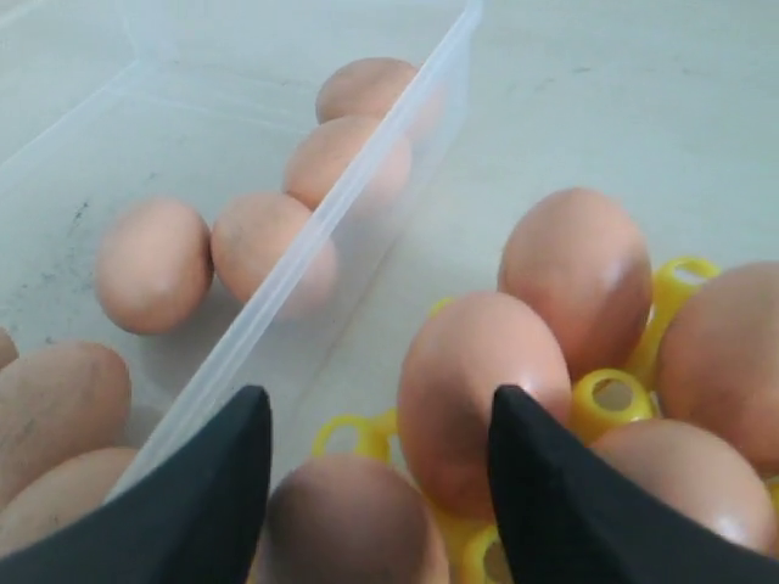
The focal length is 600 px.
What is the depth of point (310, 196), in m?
0.238
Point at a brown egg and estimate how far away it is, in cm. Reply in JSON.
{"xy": [575, 260], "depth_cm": 16.7}
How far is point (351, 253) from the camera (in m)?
0.226
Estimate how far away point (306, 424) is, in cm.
20.7
